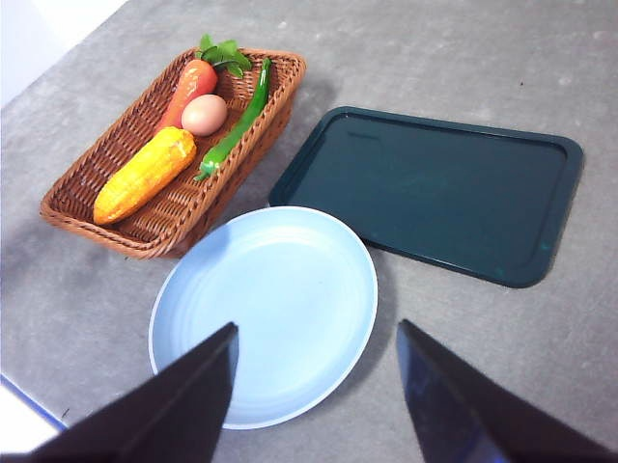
Q1. How far apart are the flat black tray at pixel x=435, y=191 and the plate at pixel x=266, y=309 in real space, point to point?
A1. 0.189 m.

Q2. So how far is the spot at pixel x=534, y=103 from the spot at pixel x=374, y=422?
A2. 0.346 m.

Q3. Find the distance between the flat black tray at pixel x=435, y=191 and the camera.
A3. 0.406 m.

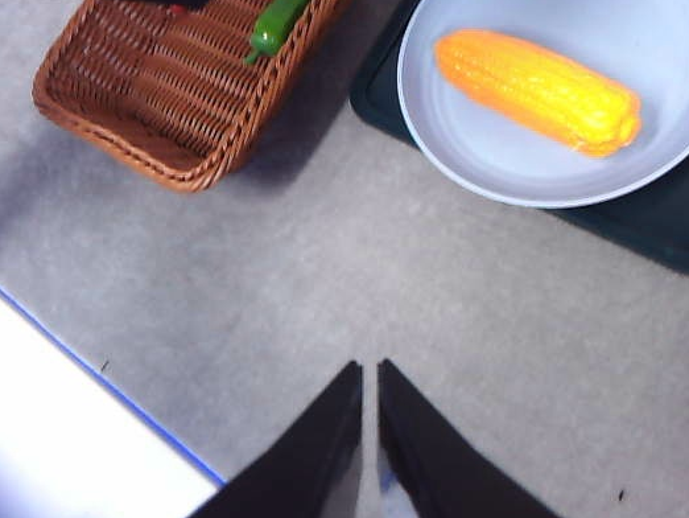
Q4. How far apart are the brown wicker basket at pixel x=147, y=78 and the spot at pixel x=621, y=480 in real space, point to point?
A4. 0.441 m.

Q5. So how far is the orange-yellow corn at pixel x=537, y=90 from the spot at pixel x=284, y=24?
A5. 0.183 m.

Q6. Find the distance between the orange-yellow corn at pixel x=537, y=90 and the camera.
A6. 0.340 m.

